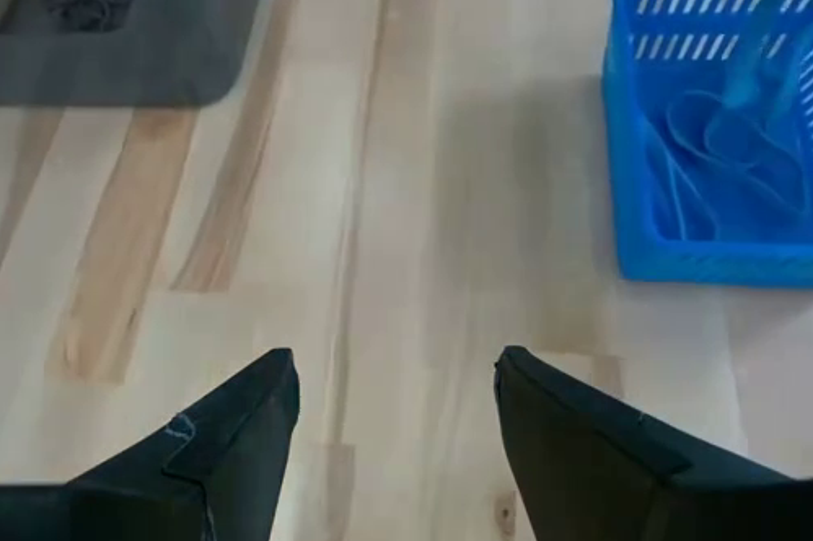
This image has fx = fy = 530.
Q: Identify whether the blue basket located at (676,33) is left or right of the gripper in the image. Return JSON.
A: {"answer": "right"}
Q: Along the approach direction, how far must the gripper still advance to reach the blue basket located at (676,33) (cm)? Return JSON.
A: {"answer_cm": 18.9}
